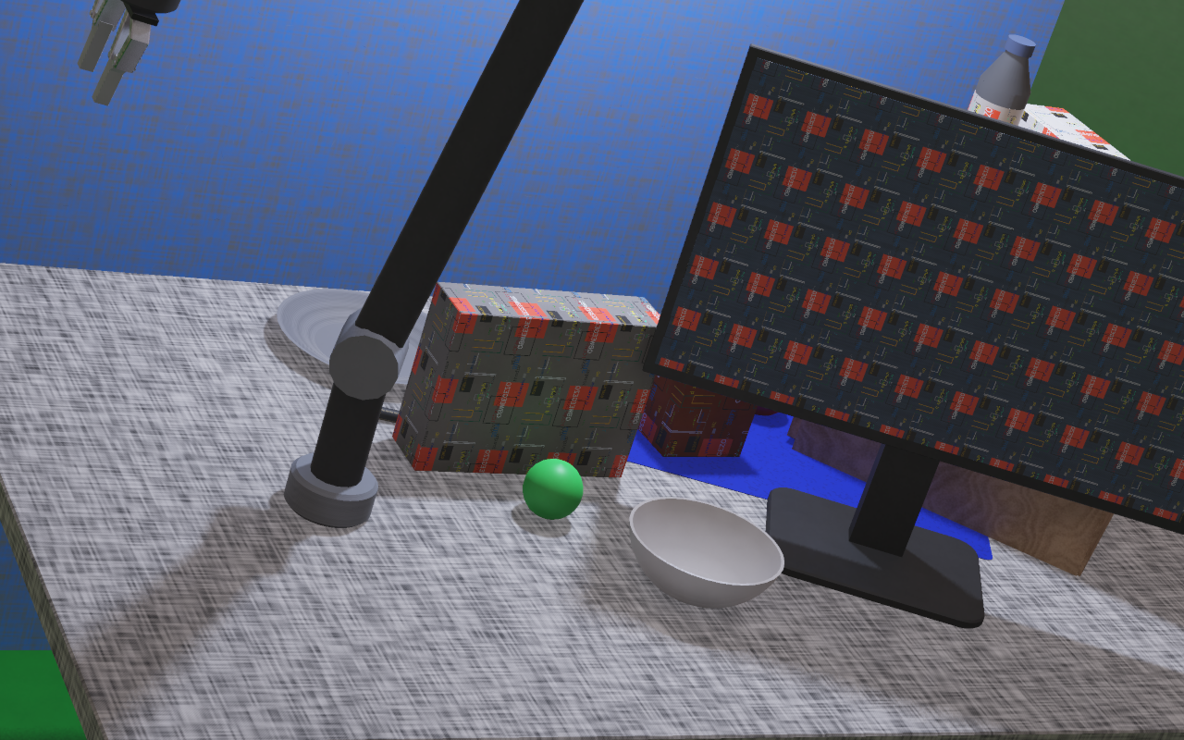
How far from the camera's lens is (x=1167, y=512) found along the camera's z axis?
2.50 meters

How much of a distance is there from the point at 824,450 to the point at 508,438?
0.40m

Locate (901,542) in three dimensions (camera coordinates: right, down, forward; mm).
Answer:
(303, 169, 2544)

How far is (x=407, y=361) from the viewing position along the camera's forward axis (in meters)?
2.64

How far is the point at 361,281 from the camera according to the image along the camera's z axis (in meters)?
3.08

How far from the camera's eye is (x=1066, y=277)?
7.898ft

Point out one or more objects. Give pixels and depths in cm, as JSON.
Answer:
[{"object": "monitor", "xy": [931, 316], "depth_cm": 243.5}, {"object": "bowl", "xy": [703, 551], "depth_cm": 243.7}]

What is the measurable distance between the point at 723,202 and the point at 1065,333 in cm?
34.3

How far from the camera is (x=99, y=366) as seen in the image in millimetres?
2448

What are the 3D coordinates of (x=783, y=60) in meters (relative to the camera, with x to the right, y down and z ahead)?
(0.173, -0.279, 2.347)

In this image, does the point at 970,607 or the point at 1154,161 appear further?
the point at 1154,161

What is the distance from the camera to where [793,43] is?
3.15 m

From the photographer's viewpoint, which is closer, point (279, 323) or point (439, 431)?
point (439, 431)

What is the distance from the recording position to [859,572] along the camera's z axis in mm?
2497

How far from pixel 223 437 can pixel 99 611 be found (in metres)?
0.34

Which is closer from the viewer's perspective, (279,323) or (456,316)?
(456,316)

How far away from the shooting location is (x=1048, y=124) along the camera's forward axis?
281.4 cm

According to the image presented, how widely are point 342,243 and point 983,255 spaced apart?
91.5cm
